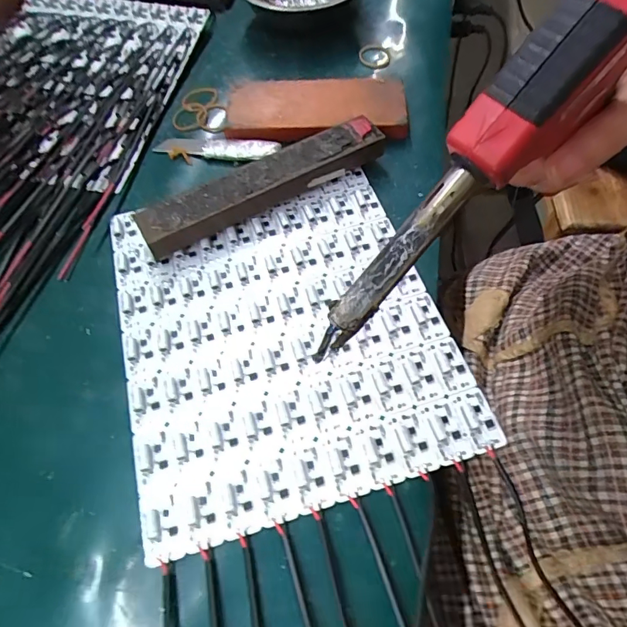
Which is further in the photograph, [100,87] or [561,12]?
[100,87]

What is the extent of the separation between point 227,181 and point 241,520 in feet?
0.731

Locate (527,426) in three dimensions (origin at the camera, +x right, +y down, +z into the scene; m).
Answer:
(0.137, 0.073, 0.290)

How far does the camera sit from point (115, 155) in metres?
0.378

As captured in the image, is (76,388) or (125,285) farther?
(125,285)

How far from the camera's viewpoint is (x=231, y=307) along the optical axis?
0.983ft

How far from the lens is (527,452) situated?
11.41 inches

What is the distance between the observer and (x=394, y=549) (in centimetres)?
22.7

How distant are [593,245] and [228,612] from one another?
1.355 feet

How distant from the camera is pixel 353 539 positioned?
231mm

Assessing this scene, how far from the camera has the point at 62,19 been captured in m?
0.453

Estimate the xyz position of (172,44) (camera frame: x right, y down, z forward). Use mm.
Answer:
(-136, -259, 437)

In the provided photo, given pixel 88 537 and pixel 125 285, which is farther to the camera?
pixel 125 285

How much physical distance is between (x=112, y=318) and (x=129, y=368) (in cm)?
4.1

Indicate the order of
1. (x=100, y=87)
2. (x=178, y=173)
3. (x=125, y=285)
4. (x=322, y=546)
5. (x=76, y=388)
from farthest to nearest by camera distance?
(x=100, y=87) → (x=178, y=173) → (x=125, y=285) → (x=76, y=388) → (x=322, y=546)

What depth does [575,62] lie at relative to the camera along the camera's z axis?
6.34 inches

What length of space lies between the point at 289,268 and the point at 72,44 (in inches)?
13.23

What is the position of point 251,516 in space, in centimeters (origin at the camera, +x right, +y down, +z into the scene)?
(-3.2, 10.6, 23.6)

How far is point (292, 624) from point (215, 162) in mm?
325

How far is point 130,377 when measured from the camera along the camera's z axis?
0.279 m

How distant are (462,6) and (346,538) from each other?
62.6cm

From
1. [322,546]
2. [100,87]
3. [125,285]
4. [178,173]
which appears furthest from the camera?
[100,87]

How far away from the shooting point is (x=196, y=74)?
0.437 metres
